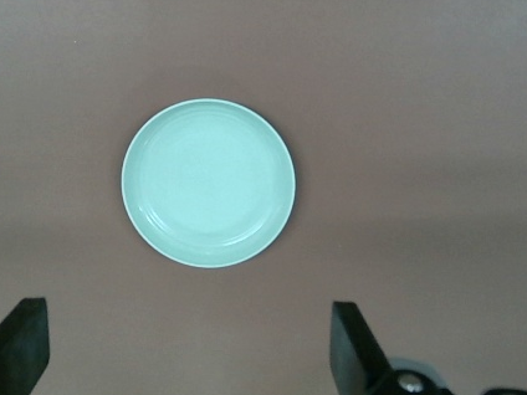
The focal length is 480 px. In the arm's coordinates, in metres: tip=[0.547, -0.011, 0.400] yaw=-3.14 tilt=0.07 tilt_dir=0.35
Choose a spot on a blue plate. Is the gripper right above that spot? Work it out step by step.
Blue plate: at (206, 165)
Spot straight below the gripper: (235, 140)
Gap right in the picture ≈ -0.034 m
Gap up in the picture ≈ -0.030 m
Picture right, in the arm's axes = (cos(yaw), sin(yaw)) = (cos(-3.14), sin(-3.14)) = (-1.000, -0.002)
Picture up, in the arm's axes = (-sin(yaw), cos(yaw)) = (0.002, -1.000)
Move = gap right * picture right + gap up * picture up = -0.034 * (-1.000, -0.002) + (-0.030) * (0.002, -1.000) = (0.034, 0.030) m
New position = tip + move = (0.547, -0.011) + (0.034, 0.030) = (0.581, 0.019) m
Length of the move = sqrt(0.034^2 + 0.030^2) = 0.045 m
Lined up (within 0.02 m)? 0.045 >= 0.02, so no
